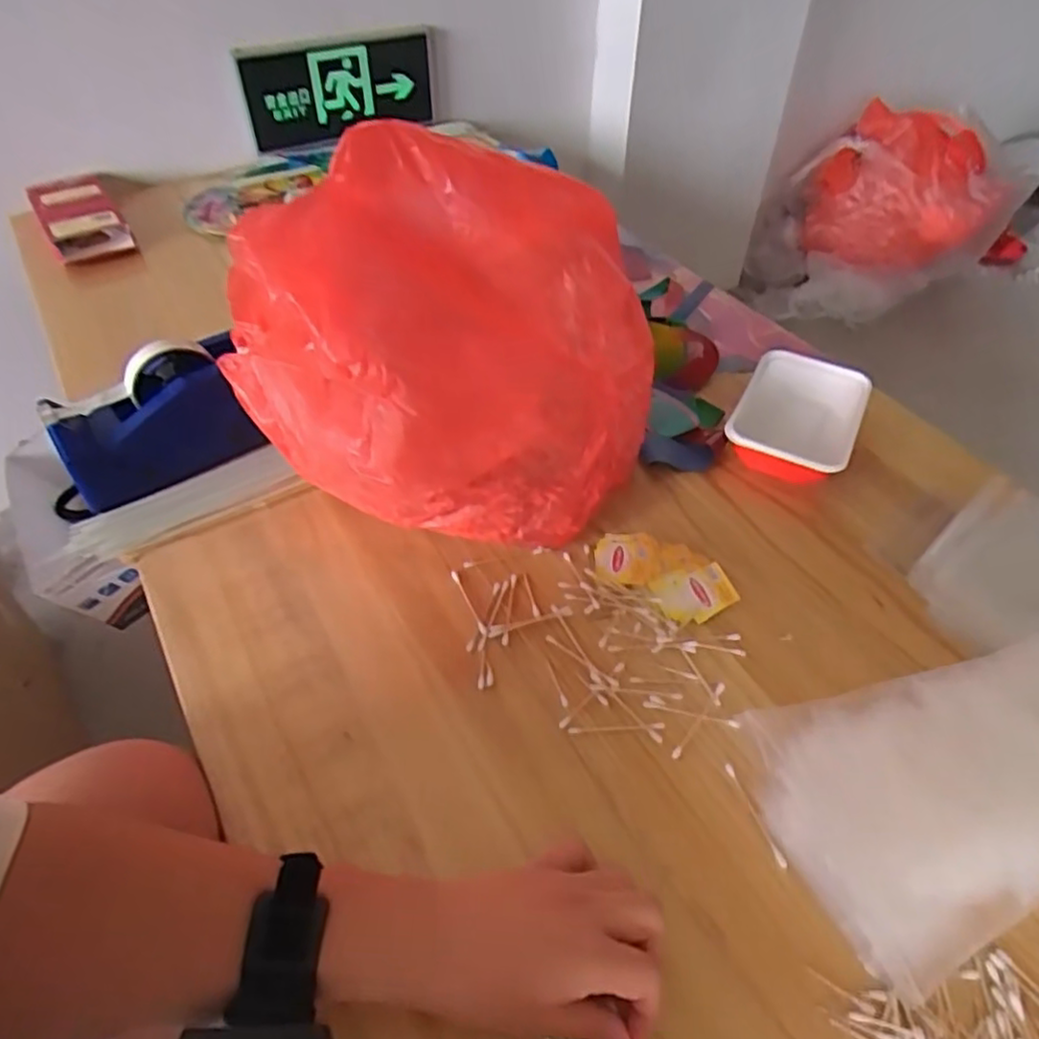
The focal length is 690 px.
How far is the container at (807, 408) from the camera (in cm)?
72.5
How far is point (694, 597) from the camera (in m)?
0.587
